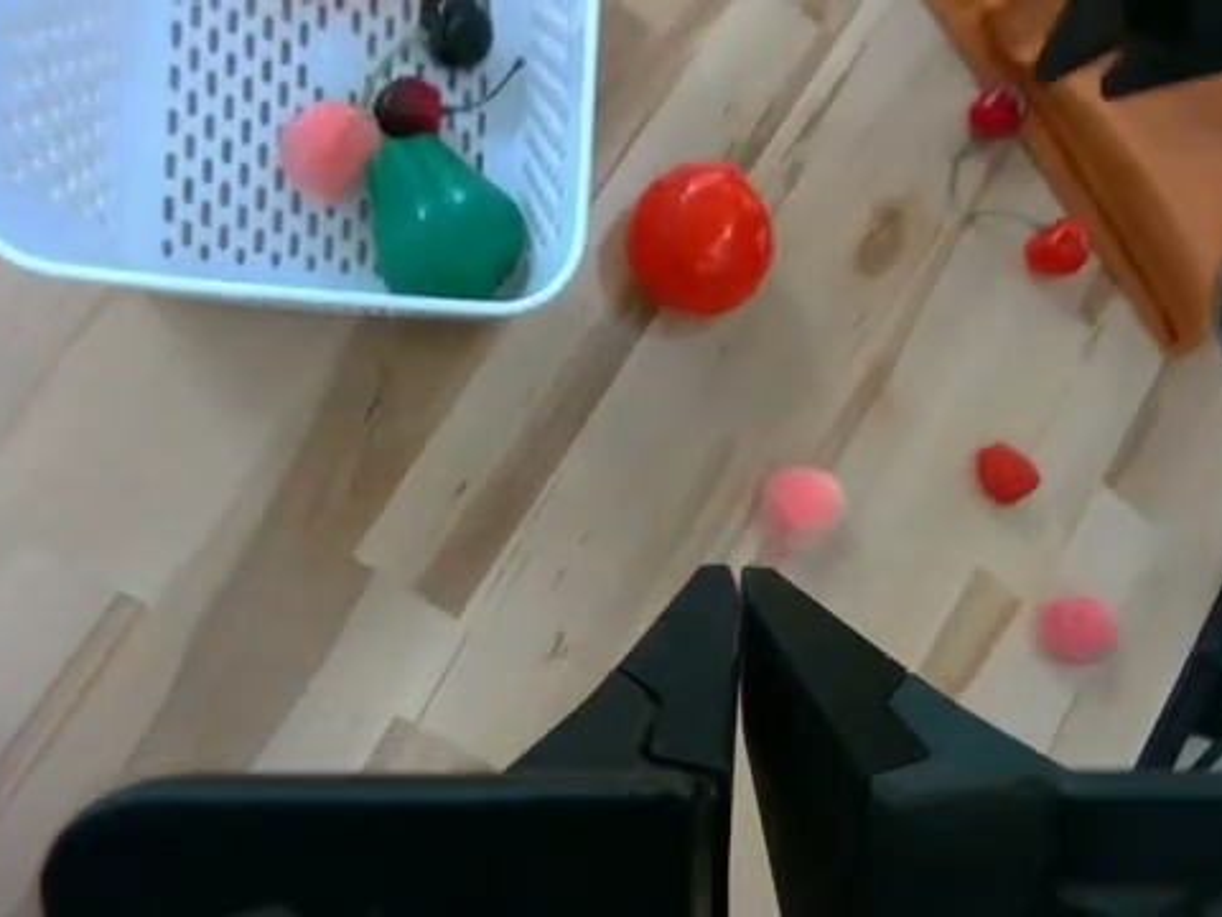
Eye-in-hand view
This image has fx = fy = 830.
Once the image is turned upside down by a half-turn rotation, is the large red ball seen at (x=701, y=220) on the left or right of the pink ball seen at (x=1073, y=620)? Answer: right
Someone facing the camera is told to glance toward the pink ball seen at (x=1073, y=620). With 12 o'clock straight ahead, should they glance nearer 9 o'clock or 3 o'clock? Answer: 9 o'clock
